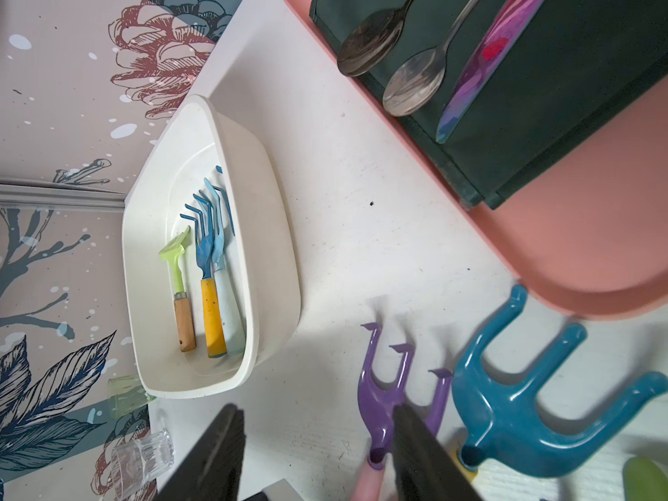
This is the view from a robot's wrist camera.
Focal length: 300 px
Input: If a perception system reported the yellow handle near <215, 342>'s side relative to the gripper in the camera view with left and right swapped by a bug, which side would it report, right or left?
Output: right
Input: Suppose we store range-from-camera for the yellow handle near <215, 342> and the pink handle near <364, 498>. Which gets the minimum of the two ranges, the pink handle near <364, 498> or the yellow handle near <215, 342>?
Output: the pink handle
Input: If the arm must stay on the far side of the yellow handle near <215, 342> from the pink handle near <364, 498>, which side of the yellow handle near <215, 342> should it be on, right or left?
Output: left
